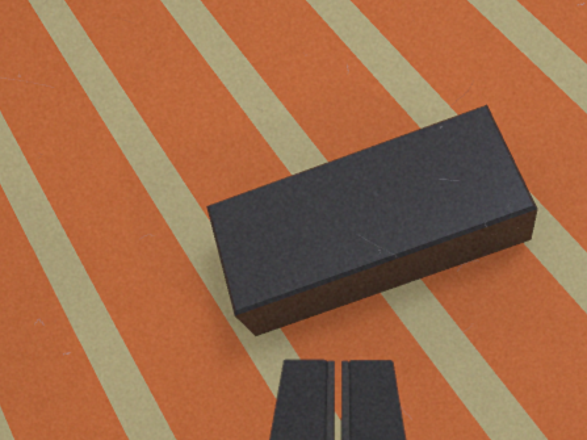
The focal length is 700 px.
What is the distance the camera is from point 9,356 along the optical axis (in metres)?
0.198

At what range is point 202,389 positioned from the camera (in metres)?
0.181

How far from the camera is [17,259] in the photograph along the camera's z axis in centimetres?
21.1

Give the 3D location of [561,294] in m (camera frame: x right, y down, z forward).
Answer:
(0.067, 0.019, 0.170)

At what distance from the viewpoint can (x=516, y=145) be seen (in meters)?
0.190

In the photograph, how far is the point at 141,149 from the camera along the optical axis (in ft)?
0.715

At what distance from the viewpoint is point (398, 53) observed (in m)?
0.211

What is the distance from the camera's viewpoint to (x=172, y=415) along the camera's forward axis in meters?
0.180

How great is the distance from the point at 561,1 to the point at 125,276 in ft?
0.492

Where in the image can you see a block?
(370,221)

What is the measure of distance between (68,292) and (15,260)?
0.022 meters

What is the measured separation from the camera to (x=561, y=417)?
0.519 ft

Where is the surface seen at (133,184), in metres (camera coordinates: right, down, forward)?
(-0.048, -0.010, 0.213)
